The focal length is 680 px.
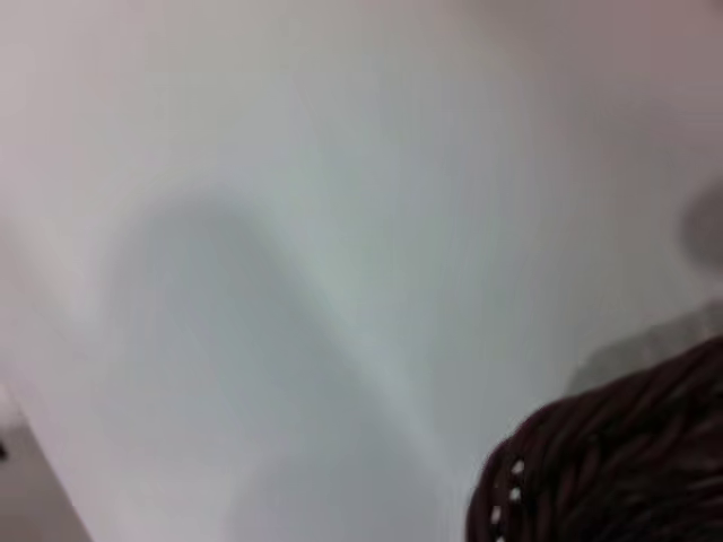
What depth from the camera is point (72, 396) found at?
263 millimetres

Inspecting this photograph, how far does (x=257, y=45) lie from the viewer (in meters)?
0.25

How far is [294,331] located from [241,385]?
0.094 feet

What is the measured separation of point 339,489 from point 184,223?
4.40 inches

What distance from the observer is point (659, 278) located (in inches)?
8.80

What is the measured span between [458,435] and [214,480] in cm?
9.2

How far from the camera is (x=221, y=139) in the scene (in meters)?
0.25

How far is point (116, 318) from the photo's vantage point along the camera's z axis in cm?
25.9

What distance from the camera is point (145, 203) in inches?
10.05

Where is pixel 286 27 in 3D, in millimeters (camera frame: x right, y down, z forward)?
(-29, -87, 245)

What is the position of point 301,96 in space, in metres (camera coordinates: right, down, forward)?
(-0.024, -0.063, 0.245)

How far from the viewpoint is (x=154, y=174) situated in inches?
9.99

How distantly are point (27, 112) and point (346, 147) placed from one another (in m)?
0.12

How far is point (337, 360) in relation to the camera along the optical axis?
0.24 metres

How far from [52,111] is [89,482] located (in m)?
0.14

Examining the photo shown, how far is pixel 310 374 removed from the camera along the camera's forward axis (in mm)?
246

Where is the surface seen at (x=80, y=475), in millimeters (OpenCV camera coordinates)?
(-109, 77, 262)

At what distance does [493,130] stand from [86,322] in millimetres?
166
